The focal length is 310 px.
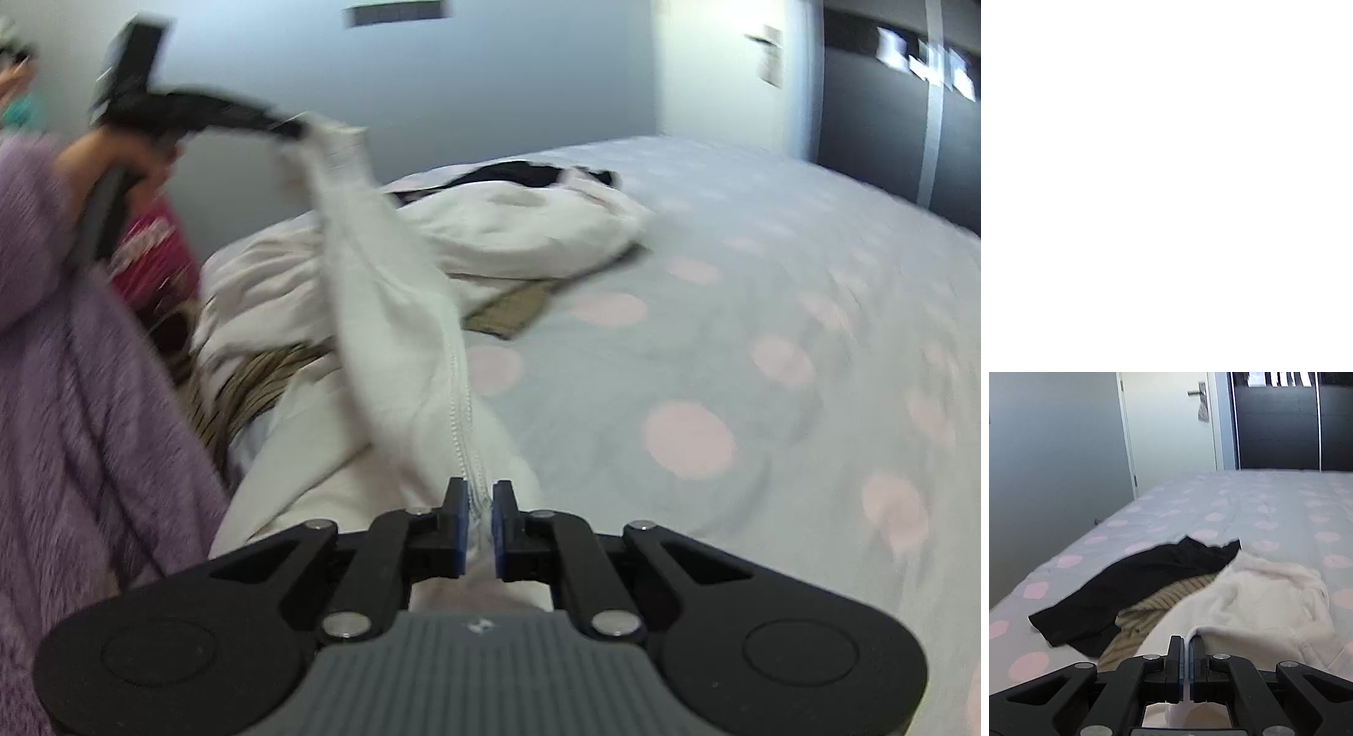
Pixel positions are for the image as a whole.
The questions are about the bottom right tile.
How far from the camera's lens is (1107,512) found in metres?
2.488

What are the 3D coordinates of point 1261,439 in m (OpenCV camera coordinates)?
(0.719, -0.936, 2.335)

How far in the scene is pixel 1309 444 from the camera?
220.5 cm

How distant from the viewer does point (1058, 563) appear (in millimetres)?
763

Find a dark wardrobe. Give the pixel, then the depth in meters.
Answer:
(1311, 395), 2.037 meters

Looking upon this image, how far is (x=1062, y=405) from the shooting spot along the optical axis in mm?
1849

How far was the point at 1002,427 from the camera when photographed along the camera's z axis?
55.59 inches

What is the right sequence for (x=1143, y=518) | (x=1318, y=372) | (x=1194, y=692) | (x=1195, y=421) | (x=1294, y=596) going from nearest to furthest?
(x=1194, y=692)
(x=1294, y=596)
(x=1143, y=518)
(x=1318, y=372)
(x=1195, y=421)

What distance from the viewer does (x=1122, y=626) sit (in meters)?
0.438

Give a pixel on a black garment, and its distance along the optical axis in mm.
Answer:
[1145,578], 559 mm

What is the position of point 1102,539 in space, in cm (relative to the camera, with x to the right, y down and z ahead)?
(-20.0, -4.4, 90.1)

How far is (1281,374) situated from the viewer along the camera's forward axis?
2.047m

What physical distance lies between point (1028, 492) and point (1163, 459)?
1.340 meters

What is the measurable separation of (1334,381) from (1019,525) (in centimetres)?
244.7

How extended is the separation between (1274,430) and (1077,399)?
1.526 m

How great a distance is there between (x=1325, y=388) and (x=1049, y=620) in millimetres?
2472

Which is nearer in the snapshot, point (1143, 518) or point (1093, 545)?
point (1093, 545)

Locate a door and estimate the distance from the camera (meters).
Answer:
[1166, 395], 2.394 meters

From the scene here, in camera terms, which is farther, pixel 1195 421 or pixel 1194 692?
pixel 1195 421

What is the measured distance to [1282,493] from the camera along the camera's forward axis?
114.5 cm
